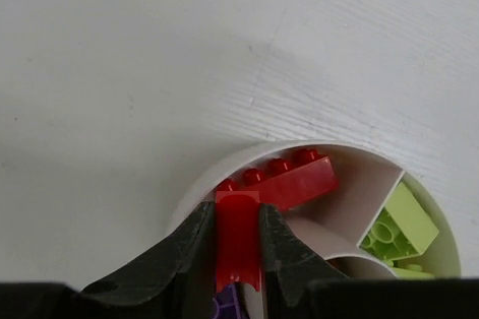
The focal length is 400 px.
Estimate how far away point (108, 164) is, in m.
0.248
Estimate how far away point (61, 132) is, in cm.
24.2
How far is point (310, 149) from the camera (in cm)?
20.5
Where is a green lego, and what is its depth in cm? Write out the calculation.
Pixel: (402, 234)
Edge pixels: (380, 214), (429, 245)
Span in pixels = √((429 - 380)² + (245 - 214)²) = 58 px
Physical span ≈ 2.7 cm
Depth = focal length · physical span / span in pixels = 400 · 2.7 / 58 = 18.6 cm
